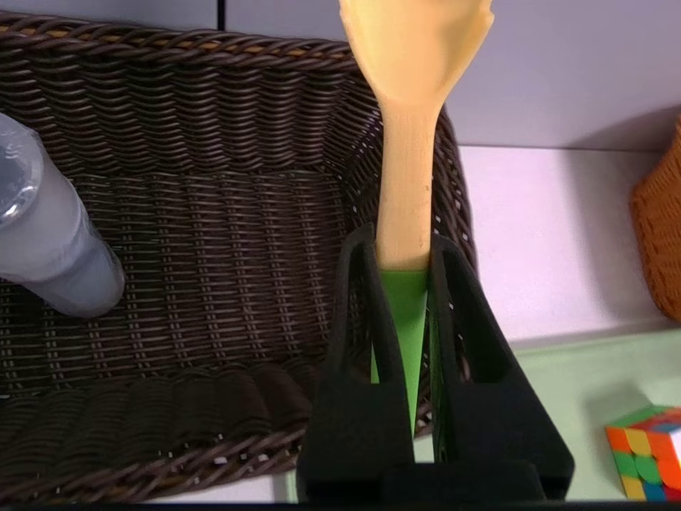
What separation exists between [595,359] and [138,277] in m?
0.339

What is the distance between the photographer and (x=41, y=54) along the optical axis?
0.671 ft

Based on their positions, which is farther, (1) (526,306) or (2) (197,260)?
(1) (526,306)

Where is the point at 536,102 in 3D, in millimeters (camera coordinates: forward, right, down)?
(321, 141, -110)

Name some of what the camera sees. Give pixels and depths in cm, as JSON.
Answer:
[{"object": "slotted spoon", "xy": [408, 177], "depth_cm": 11.2}]

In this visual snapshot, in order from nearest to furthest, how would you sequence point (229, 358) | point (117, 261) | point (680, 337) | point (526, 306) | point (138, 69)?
point (138, 69) < point (117, 261) < point (229, 358) < point (526, 306) < point (680, 337)

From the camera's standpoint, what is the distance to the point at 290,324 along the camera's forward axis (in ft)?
0.957

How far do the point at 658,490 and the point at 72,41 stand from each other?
43.2 centimetres

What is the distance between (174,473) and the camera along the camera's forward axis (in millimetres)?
180

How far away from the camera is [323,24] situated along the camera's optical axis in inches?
8.93

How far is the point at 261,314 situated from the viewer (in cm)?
28.9

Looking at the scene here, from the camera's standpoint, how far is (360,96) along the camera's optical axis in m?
0.259

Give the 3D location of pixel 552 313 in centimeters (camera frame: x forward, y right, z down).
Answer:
(35.7, 17.0, 4.6)

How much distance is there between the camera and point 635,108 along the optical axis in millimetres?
342

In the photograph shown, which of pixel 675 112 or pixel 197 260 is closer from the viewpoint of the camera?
pixel 197 260

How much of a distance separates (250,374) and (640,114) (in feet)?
1.169

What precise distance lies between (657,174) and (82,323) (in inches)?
16.74

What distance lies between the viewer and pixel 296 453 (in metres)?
0.194
